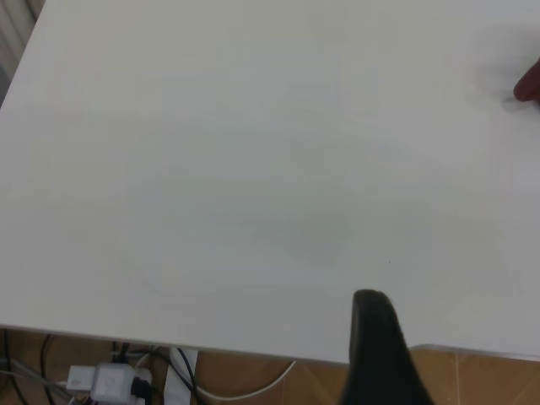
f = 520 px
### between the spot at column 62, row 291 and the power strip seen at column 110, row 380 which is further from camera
power strip seen at column 110, row 380

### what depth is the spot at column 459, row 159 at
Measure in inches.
21.7

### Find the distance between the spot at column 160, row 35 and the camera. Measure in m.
0.613

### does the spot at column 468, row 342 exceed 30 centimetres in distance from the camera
Yes

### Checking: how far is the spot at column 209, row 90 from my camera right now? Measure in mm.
581

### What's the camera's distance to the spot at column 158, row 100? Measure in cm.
57.2

